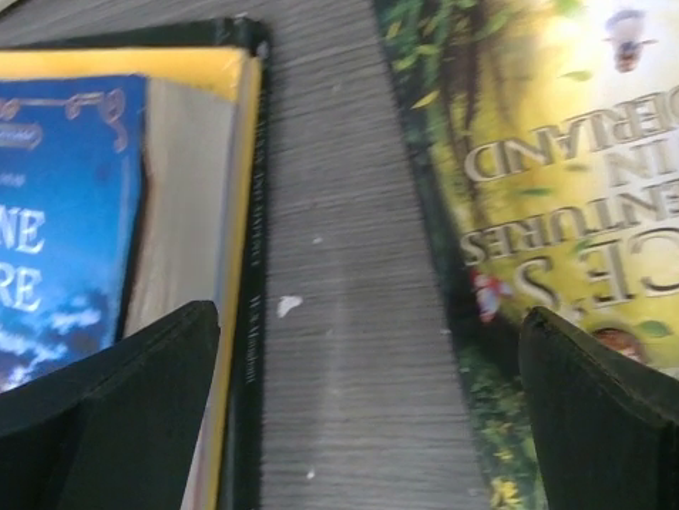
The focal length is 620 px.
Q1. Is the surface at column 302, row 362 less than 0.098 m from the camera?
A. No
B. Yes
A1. A.

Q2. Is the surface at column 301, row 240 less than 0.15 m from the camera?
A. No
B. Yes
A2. A.

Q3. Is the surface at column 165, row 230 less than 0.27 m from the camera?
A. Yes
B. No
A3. A.

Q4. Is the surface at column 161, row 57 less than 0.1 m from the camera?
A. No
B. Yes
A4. A.

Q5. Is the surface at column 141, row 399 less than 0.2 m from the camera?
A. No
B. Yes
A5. B.

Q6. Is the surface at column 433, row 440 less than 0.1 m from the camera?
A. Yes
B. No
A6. B.

